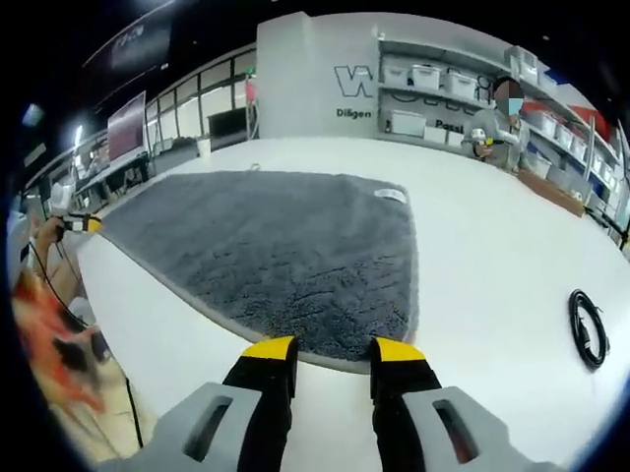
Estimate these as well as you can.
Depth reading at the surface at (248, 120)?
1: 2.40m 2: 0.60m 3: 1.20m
1
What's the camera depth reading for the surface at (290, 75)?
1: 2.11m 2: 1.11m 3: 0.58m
1
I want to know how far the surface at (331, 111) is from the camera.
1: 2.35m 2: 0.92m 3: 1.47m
1
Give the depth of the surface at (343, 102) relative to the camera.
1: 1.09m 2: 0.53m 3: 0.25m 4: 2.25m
4
